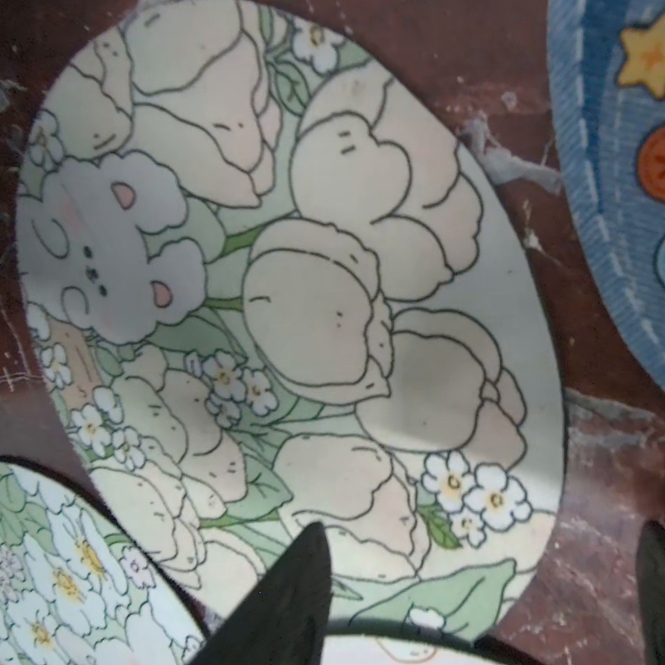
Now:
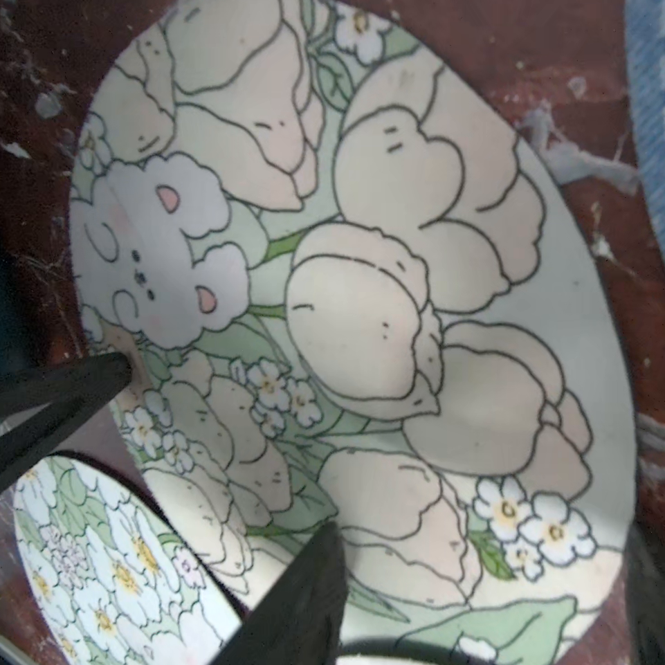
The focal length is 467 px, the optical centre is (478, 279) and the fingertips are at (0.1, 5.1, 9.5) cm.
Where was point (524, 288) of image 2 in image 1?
[465, 278]
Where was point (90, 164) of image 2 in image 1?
[40, 160]
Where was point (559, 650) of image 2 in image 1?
[501, 612]
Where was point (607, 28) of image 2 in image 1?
[533, 51]
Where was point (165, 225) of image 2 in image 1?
[119, 221]
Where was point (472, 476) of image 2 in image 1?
[421, 453]
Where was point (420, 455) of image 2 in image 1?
[372, 436]
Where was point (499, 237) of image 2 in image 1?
[443, 231]
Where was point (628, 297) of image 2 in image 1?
[555, 283]
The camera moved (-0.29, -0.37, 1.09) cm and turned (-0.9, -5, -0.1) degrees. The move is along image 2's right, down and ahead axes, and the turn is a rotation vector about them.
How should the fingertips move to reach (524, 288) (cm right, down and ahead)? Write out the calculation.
Match in image 1: (465, 278)
Lens distortion: small
Corrected for the turn = (465, 278) rotated by (0.9, 5, 0.1) degrees = (506, 271)
Shift in x = 506 - 524 = -18 px
Pixels from centre = 506 - 478 = 28 px
Depth = (focal length × move right - pixels from centre × move ahead) / shift = (467 × (-0.29) - 28 × 1.09) / (-18) = (-135.43 - 30.52) / (-18) = -165.95 / (-18) = 9.2 cm
Right of the camera = (x - centre x) × depth / focal length = (524 - 478) × 9.2 / 467 = 0.9 cm
Down from the camera = (y - centre y) × depth / focal length = (288 - 279) × 9.2 / 467 = 0.2 cm
From the fingertips = (right, down, depth) - fingertips = (0.9, 0.2, 9.2) - (0.1, 5.1, 9.5) = (0.8, -4.9, -0.3) cm
Between the fingers? no
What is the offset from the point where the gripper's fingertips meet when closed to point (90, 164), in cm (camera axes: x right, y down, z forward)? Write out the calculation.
Match in image 1: (40, 160)
Lens distortion: small
Corrected for the turn = (40, 160) rotated by (0.9, 5, 0.1) degrees = (110, 160)
Shift in x = 110 - 90 = 20 px
Pixels from centre = 110 - 478 = -368 px
Depth = (focal length × move right - pixels from centre × move ahead) / shift = (467 × (-0.29) - (-368) × 1.09) / 20 = (-135.43 - (-401.12)) / 20 = 265.69 / 20 = 13.3 cm
Right of the camera ≈ -11.1 cm
Down from the camera ≈ -3.1 cm
From the fingertips = (right, down, depth) - fingertips = (-11.1, -3.1, 13.3) - (0.1, 5.1, 9.5) = (-11.2, -8.2, 3.8) cm
Between the fingers? no
